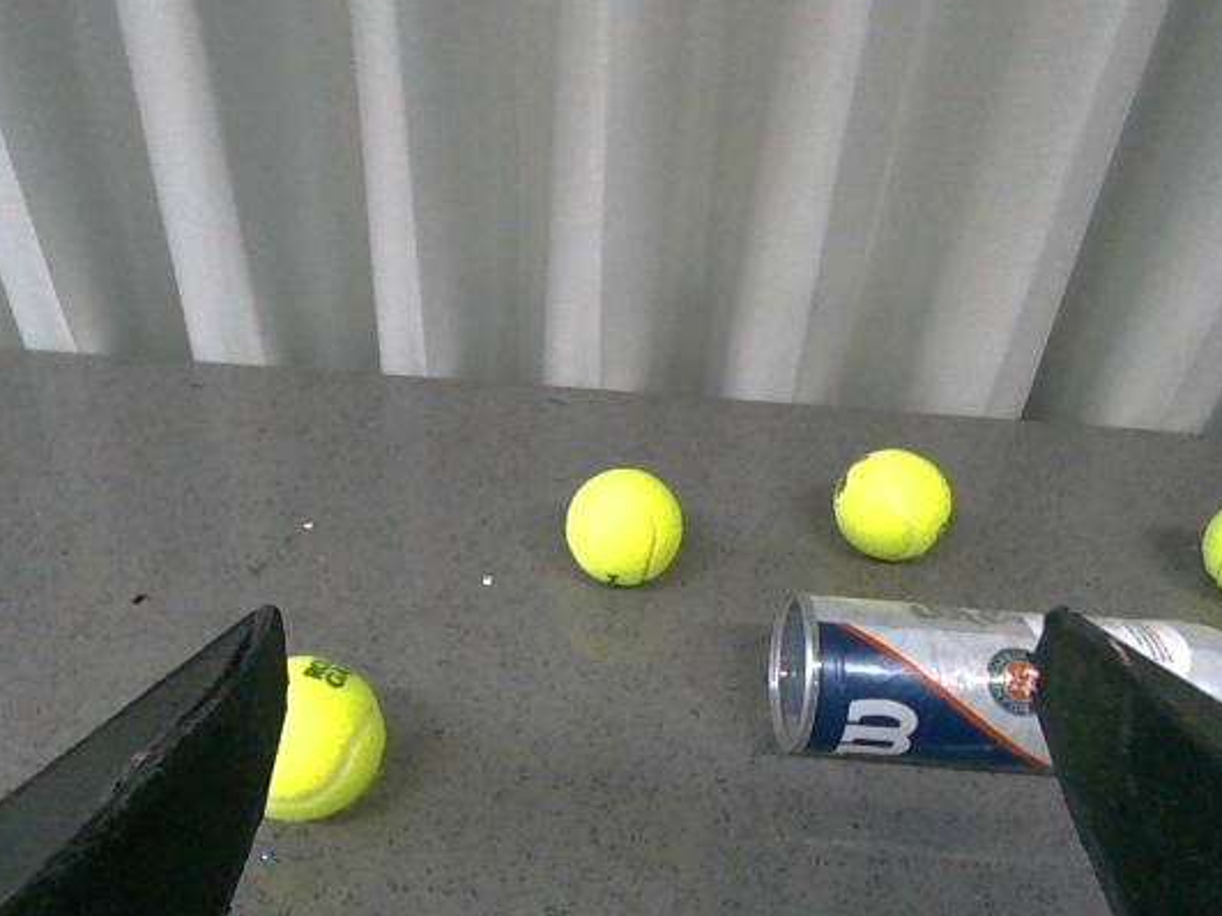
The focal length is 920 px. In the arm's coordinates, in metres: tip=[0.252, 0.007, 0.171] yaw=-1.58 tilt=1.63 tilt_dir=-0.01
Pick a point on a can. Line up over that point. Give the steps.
Can: pixel (880, 682)
Where the gripper would land: below the image
Offset right in the image ≈ 0.127 m
Offset up in the image ≈ 0.222 m
Image right, in the arm's axes = (cos(yaw), sin(yaw)) = (cos(-1.58), sin(-1.58)) = (-0.009, -1.000)
Image up, in the arm's axes = (-sin(yaw), cos(yaw)) = (1.000, -0.009)
Move = offset right * image right + offset up * image up = 0.127 * (-0.009, -1.000) + 0.222 * (1.000, -0.009) = (0.221, -0.129) m
Target = tip + move = (0.252, 0.007) + (0.221, -0.129) = (0.473, -0.122) m
Length of the move = sqrt(0.221^2 + (-0.129)^2) = 0.256 m
Lined up before moving (within 0.02 m)? 0.256 >= 0.02, so no
